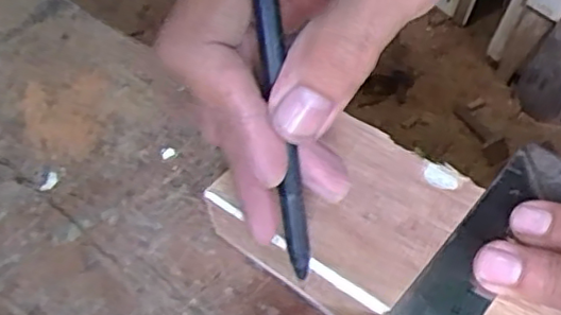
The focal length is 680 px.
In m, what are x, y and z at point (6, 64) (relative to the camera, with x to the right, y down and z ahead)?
(-0.180, -0.063, 0.469)

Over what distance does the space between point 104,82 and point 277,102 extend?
0.865ft

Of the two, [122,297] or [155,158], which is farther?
[155,158]

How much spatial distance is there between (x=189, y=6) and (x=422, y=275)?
0.13 metres

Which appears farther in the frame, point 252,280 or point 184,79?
point 252,280

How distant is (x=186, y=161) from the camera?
0.39 metres

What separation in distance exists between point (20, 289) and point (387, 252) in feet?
0.63

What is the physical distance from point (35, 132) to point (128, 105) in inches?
2.17

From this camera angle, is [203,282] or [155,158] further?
[155,158]

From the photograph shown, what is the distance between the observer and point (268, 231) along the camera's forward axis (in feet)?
0.84

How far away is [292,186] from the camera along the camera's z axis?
0.23m

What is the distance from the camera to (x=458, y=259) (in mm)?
253

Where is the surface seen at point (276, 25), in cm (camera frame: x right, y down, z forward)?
(-0.1, -4.1, 20.6)

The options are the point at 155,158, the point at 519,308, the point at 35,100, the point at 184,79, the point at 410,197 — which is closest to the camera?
the point at 184,79

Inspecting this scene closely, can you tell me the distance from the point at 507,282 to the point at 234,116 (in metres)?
0.11

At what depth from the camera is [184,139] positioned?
40.4 cm

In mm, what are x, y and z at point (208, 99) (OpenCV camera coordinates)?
(-21, -18, 204)

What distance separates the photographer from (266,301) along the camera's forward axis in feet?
1.08

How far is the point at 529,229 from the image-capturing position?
0.25 metres

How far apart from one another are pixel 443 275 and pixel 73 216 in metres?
0.21

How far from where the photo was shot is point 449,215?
0.877 feet

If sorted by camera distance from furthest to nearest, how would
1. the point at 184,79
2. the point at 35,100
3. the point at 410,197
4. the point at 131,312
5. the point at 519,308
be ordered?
the point at 35,100 → the point at 131,312 → the point at 410,197 → the point at 519,308 → the point at 184,79

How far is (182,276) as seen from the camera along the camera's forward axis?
1.137ft
